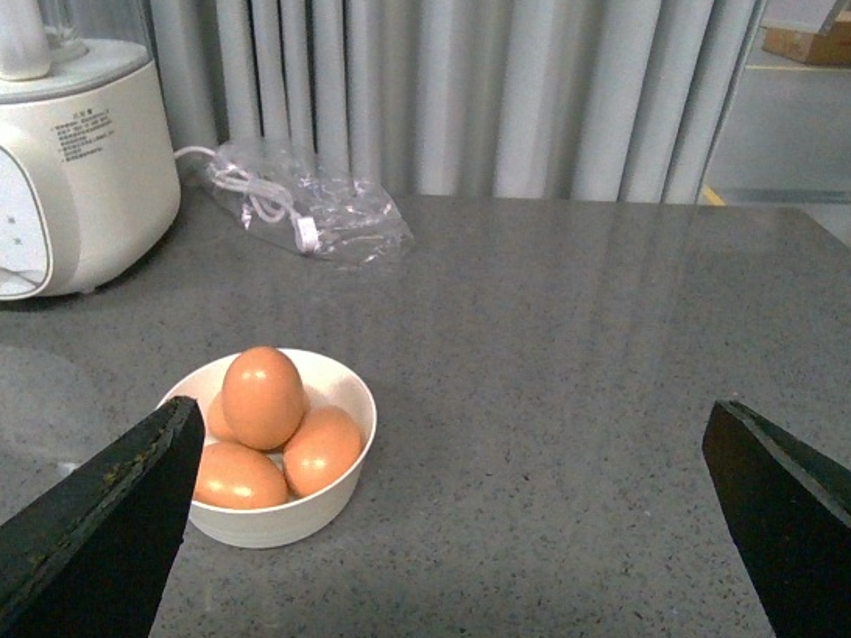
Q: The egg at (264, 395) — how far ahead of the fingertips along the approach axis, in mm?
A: 159 millimeters
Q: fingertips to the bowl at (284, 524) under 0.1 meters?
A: no
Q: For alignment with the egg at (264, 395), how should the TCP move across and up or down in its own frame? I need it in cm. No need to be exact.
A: left 7 centimeters and down 13 centimeters
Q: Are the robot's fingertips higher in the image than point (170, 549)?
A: yes
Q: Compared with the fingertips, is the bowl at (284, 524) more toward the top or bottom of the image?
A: bottom
